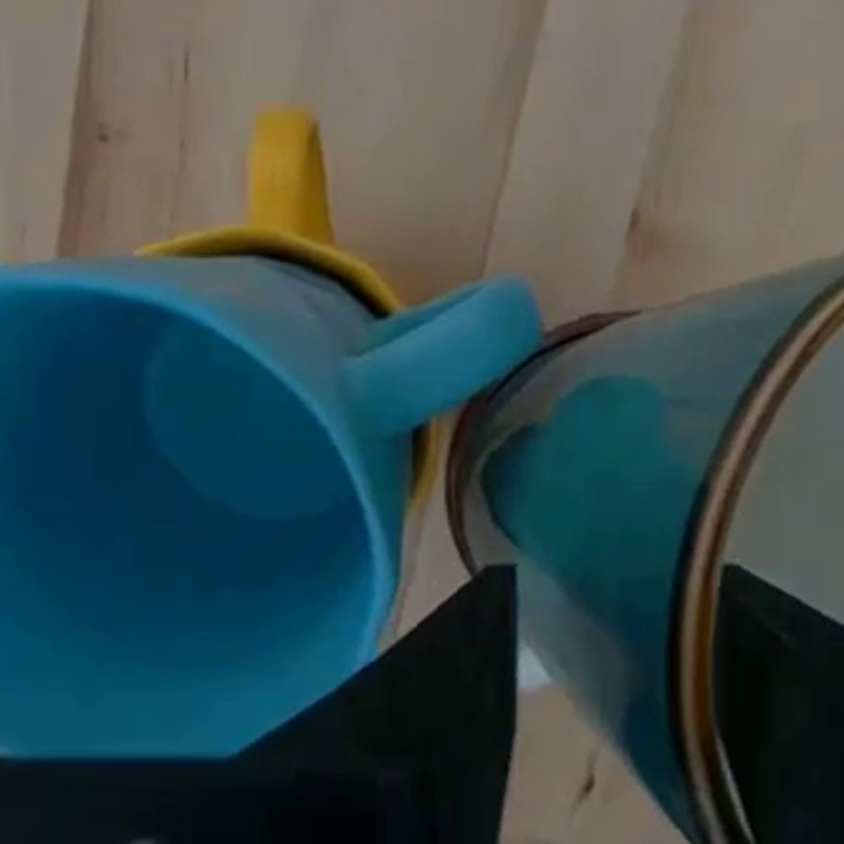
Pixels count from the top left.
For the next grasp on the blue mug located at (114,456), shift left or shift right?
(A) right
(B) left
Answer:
(B)
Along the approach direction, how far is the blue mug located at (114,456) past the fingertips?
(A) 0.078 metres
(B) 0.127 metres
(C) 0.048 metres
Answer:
(A)
